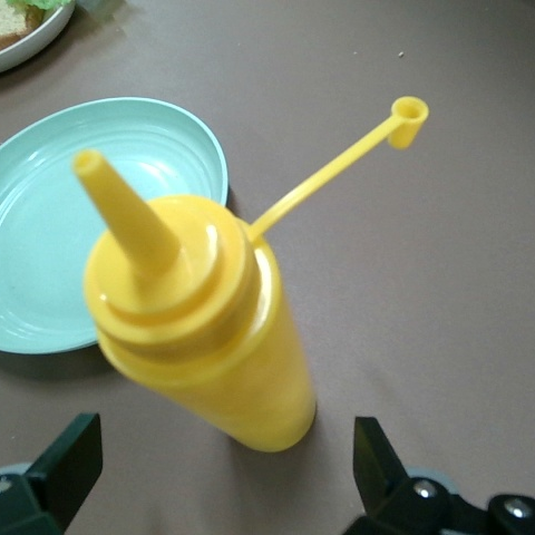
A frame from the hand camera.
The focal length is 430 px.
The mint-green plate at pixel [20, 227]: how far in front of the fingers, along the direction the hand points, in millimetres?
150
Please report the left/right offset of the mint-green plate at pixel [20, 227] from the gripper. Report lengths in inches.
left: 6.2
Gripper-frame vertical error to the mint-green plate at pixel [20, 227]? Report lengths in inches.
up: 2.9
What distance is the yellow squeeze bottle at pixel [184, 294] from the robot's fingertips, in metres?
0.096
